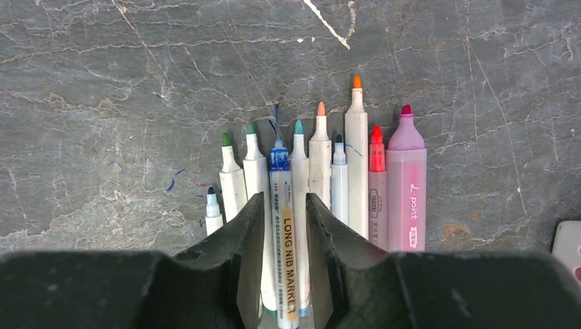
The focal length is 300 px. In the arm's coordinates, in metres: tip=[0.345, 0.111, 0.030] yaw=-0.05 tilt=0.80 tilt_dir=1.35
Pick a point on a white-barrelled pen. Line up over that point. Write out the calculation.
White-barrelled pen: at (319, 143)
Where the gripper would land: (282, 194)
Gap right in the image ≈ 0.020 m
Gap up in the image ≈ 0.028 m
Image right, in the arm's axes = (cos(yaw), sin(yaw)) = (cos(-0.05), sin(-0.05)) = (0.999, -0.050)
Image up, in the arm's axes = (-sin(yaw), cos(yaw)) = (0.050, 0.999)
Move = gap right · image right + gap up · image up = 0.020 · (0.999, -0.050) + 0.028 · (0.050, 0.999) = (0.021, 0.027) m
Goal = tip + move = (0.345, 0.111) + (0.021, 0.027) = (0.366, 0.138) m
Distance to move = √(0.021² + 0.027²) = 0.034 m
Already lined up (within 0.02 m)? 0.034 ≥ 0.02, so no
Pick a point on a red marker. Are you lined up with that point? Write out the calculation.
Red marker: at (378, 173)
Where the gripper would land: (282, 194)
Gap right in the image ≈ 0.055 m
Gap up in the image ≈ 0.011 m
Image right, in the arm's axes = (cos(yaw), sin(yaw)) = (cos(-0.05), sin(-0.05)) = (0.999, -0.050)
Image up, in the arm's axes = (-sin(yaw), cos(yaw)) = (0.050, 0.999)
Move = gap right · image right + gap up · image up = 0.055 · (0.999, -0.050) + 0.011 · (0.050, 0.999) = (0.055, 0.008) m
Goal = tip + move = (0.345, 0.111) + (0.055, 0.008) = (0.400, 0.119) m
Distance to move = √(0.055² + 0.008²) = 0.056 m
Lined up (within 0.02 m)? 0.056 ≥ 0.02, so no
